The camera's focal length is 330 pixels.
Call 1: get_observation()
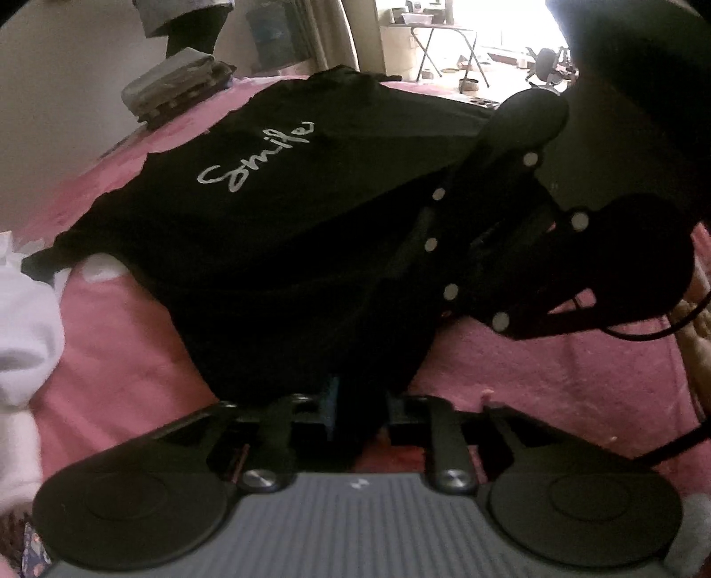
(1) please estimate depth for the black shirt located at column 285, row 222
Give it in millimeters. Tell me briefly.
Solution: About 271 millimeters from the camera.
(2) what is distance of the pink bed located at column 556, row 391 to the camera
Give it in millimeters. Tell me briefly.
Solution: Its depth is about 165 millimeters.
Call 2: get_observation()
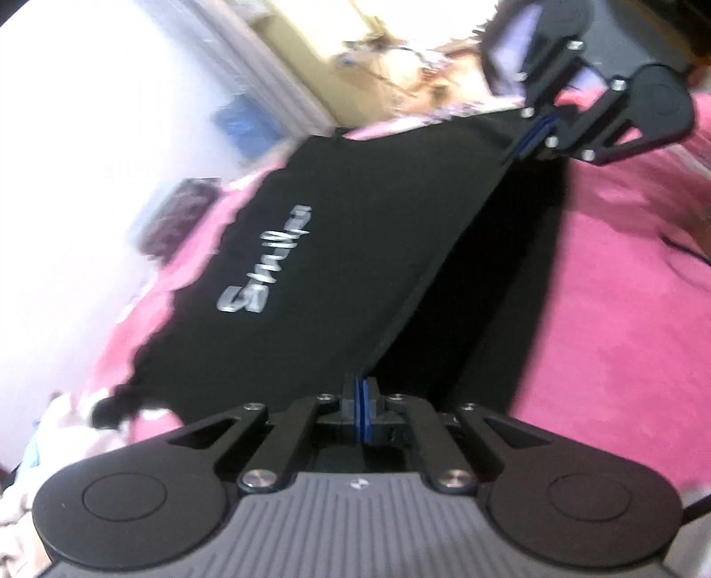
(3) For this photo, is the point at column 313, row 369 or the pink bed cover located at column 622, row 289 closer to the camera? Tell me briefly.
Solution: The pink bed cover located at column 622, row 289 is closest.
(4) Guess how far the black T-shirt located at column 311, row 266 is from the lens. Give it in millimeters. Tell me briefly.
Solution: Maybe 336 millimeters.
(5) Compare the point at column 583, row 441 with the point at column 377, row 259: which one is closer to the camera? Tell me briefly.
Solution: That would be the point at column 583, row 441.
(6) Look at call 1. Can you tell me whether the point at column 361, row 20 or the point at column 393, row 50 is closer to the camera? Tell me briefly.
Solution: Going with the point at column 361, row 20.
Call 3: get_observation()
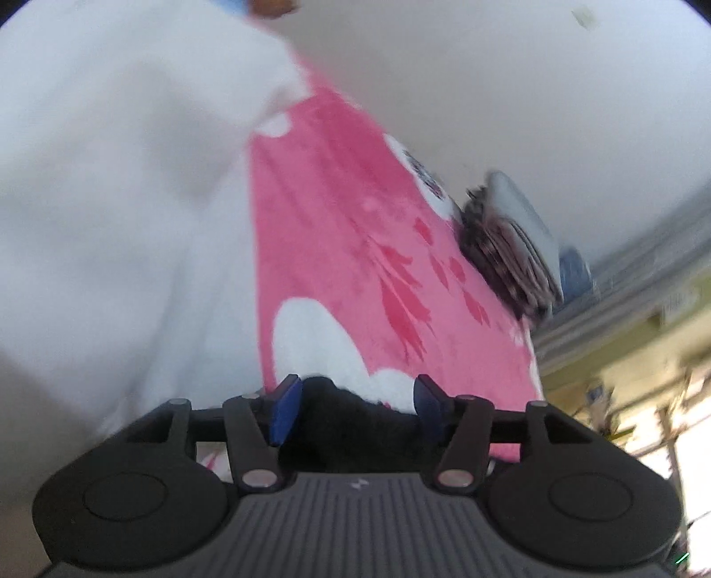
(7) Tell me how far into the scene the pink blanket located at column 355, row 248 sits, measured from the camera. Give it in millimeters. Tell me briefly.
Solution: Looks like 313 millimeters.
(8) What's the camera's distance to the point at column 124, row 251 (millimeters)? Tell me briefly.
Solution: Approximately 75 millimeters.
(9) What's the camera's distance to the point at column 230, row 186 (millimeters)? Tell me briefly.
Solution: Estimated at 141 millimeters.
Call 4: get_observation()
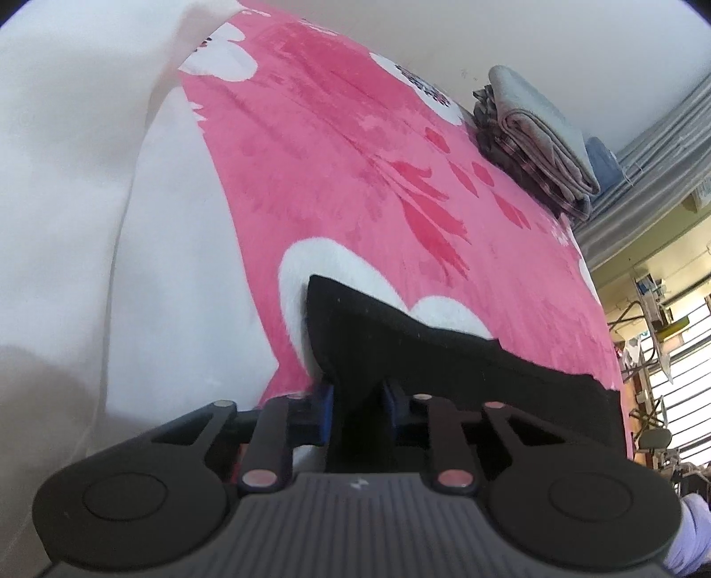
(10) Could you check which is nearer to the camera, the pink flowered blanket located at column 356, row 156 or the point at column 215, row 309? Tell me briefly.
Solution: The point at column 215, row 309 is closest.
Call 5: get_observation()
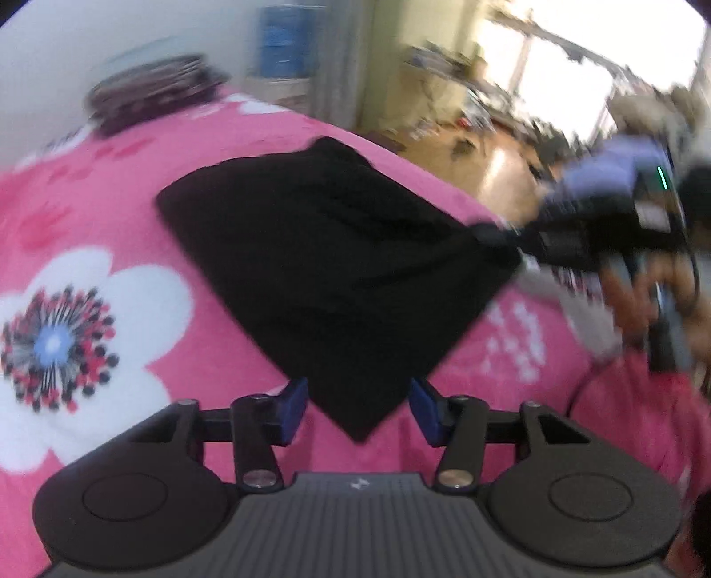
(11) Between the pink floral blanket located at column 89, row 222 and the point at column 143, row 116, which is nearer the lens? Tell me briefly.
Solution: The pink floral blanket located at column 89, row 222 is the nearer one.
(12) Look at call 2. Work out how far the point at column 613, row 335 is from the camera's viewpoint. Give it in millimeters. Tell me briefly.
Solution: Approximately 147 millimeters.
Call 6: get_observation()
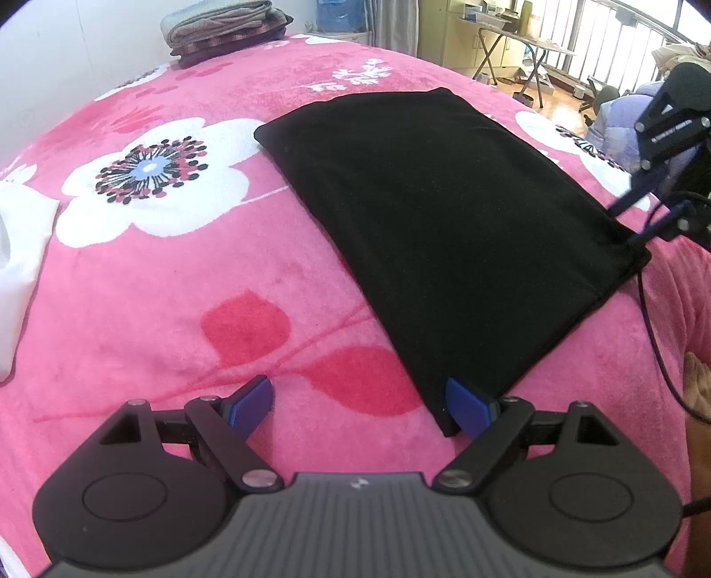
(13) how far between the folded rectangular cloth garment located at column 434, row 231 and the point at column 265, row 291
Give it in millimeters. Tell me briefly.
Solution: Somewhere around 107 millimeters.
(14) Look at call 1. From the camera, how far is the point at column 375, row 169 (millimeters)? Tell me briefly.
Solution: Depth: 301 millimeters.
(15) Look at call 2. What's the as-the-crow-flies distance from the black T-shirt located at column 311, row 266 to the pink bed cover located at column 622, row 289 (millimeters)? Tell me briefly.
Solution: Just about 278 millimeters.
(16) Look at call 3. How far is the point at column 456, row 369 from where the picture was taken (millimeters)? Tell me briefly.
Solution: 358 millimeters or so.
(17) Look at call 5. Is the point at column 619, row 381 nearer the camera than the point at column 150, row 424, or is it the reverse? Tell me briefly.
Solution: The point at column 150, row 424 is closest.
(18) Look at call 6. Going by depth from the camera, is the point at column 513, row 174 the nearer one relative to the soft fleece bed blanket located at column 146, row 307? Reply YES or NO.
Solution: NO.
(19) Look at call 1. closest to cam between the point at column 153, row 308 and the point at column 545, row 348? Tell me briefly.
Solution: It's the point at column 545, row 348.
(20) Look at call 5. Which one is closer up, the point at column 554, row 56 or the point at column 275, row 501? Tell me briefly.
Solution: I'd say the point at column 275, row 501.
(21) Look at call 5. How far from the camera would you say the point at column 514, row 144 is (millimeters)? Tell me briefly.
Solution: 2257 millimeters.
